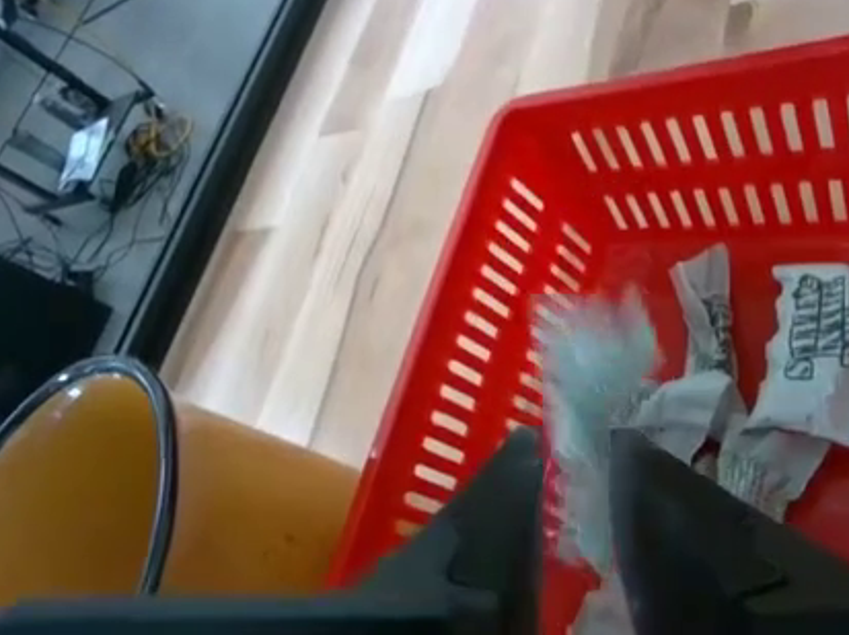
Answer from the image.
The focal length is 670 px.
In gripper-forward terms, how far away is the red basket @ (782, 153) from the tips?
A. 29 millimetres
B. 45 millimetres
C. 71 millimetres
C
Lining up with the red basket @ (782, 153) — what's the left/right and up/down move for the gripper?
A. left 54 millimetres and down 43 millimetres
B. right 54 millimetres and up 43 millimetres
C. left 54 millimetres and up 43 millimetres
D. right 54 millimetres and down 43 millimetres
B
